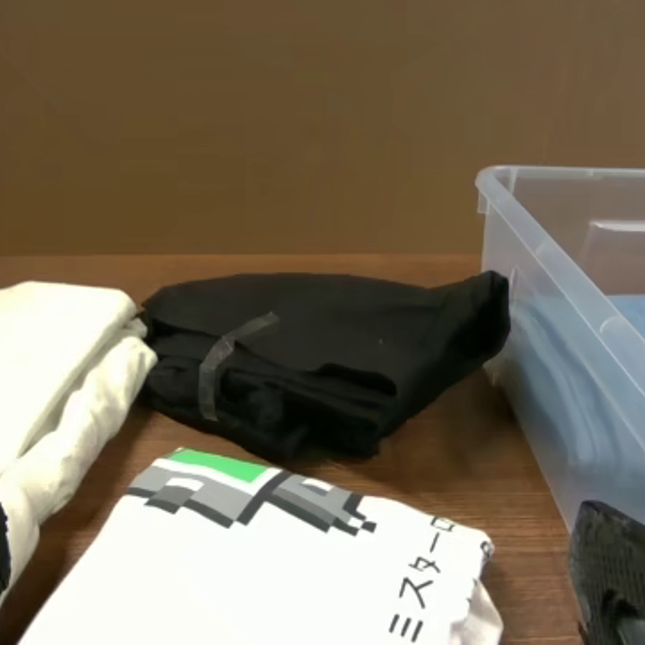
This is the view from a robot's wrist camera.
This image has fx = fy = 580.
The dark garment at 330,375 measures twenty-one centimetres across.
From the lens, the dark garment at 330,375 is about thirty-four centimetres away.
